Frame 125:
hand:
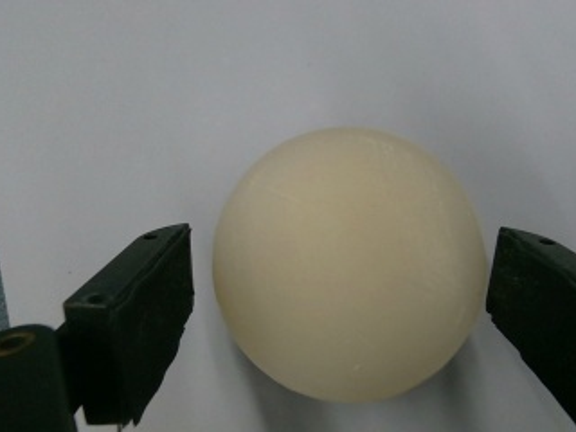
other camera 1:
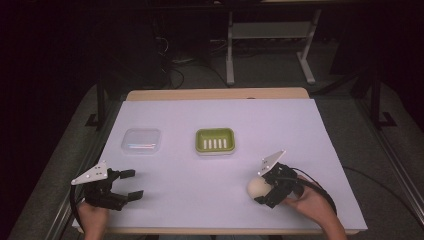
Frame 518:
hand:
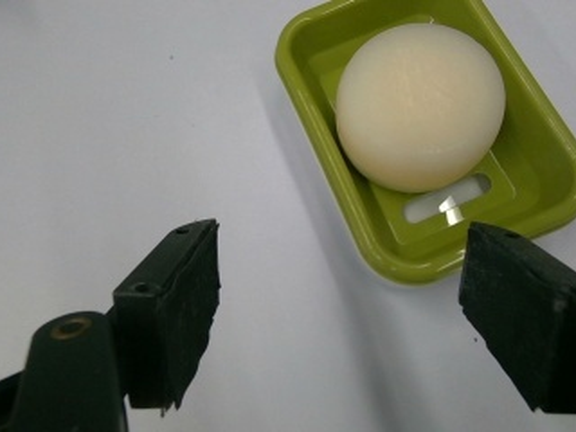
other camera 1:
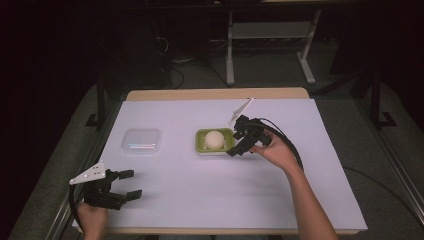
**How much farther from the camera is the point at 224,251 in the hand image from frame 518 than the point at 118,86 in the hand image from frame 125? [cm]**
4.6

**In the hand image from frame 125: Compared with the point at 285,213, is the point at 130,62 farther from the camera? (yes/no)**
Yes

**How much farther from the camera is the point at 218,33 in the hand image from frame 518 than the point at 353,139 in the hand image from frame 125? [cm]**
12.3

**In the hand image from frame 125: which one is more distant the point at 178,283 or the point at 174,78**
point at 174,78

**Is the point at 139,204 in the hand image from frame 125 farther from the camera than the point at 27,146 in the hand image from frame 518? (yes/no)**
No

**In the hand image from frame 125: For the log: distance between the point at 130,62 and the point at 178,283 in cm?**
10.1

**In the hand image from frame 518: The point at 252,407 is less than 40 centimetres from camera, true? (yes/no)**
Yes

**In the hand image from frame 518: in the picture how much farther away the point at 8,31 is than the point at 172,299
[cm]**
17.4

